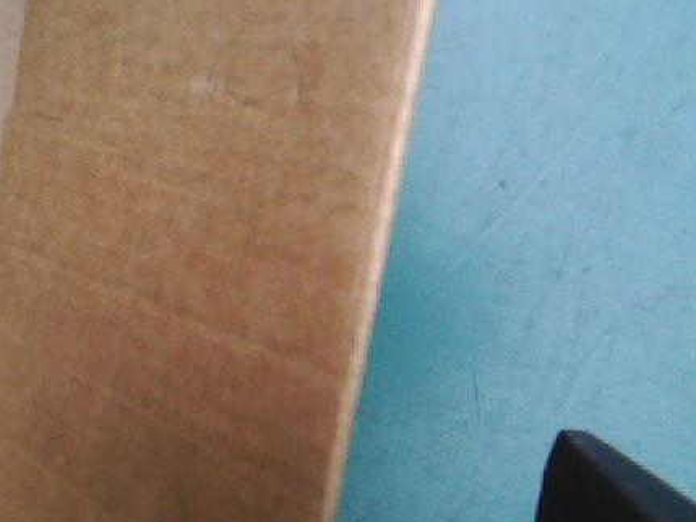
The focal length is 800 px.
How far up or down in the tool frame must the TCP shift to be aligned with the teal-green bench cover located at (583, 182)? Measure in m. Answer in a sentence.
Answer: In the gripper frame, the vertical correction needed to align with the teal-green bench cover located at (583, 182) is 0.021m up.
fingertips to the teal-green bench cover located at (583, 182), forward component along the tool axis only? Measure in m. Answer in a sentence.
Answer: Only counting the approach direction, the teal-green bench cover located at (583, 182) is forward of the fingertip plane by 0.100m.
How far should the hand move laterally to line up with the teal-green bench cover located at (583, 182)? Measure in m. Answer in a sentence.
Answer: In the left-right direction, the teal-green bench cover located at (583, 182) is displaced from the claw by 0.083m right.
